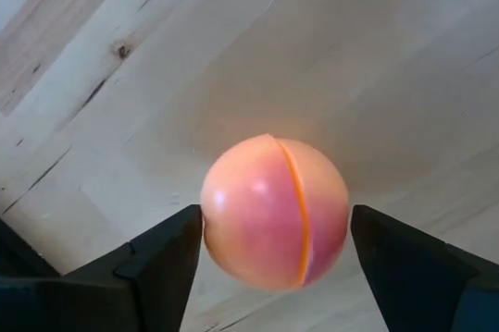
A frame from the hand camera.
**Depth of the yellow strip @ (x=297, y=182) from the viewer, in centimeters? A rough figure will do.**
Somewhere near 9 cm.

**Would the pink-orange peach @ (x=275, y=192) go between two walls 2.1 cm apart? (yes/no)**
No.

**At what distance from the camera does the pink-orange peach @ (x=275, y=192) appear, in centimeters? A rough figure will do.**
I'd estimate 9 cm.

